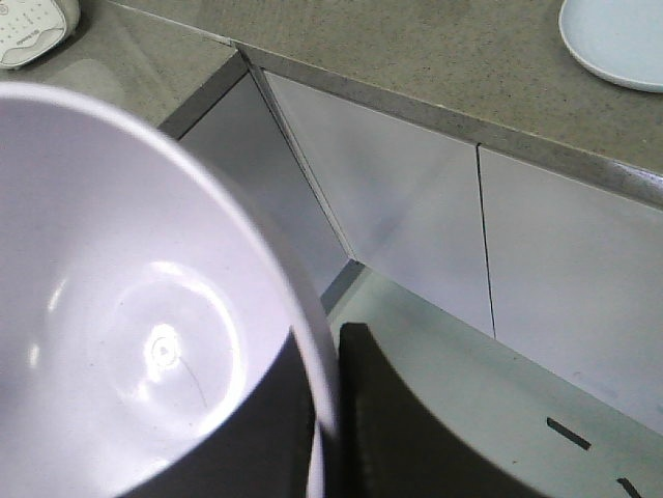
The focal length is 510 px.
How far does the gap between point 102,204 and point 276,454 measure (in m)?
0.109

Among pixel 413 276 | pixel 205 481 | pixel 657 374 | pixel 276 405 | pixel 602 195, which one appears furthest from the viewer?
pixel 413 276

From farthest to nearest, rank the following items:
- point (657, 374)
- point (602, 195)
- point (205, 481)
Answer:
1. point (657, 374)
2. point (602, 195)
3. point (205, 481)

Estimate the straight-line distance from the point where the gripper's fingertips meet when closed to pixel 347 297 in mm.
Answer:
1296

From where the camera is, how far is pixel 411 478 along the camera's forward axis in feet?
0.203

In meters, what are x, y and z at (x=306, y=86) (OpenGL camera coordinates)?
(-0.037, 0.217, -0.766)

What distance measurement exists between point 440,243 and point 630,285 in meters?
0.312

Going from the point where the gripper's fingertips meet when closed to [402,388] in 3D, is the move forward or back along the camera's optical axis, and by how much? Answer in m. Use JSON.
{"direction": "back", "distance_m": 0.033}

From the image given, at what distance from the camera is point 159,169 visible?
0.133m

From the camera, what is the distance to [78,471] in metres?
0.154

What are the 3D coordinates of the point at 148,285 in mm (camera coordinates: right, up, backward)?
(-57, -17, -161)

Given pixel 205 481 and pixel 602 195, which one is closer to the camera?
pixel 205 481

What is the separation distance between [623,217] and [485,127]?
0.567ft

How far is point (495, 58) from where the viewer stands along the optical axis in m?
0.557

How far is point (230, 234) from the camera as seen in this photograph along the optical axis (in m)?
0.138

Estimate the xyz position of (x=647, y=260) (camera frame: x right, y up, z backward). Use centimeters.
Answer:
(35.0, -3.2, -57.0)

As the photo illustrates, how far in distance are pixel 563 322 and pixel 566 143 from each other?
0.438 m

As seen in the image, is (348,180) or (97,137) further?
(348,180)

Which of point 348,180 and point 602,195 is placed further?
point 348,180

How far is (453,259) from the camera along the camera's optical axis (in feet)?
2.957

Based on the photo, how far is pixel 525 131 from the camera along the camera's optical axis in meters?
0.530

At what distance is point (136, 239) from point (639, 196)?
0.490 metres

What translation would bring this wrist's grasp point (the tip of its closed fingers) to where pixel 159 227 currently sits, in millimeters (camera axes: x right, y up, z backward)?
(-50, 31, -29)

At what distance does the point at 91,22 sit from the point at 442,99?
0.685 meters

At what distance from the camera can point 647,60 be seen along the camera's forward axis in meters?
0.478

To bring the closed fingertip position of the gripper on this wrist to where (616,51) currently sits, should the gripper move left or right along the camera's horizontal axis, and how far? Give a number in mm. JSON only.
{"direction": "right", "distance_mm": 274}

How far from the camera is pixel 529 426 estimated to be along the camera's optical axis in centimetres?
112.4
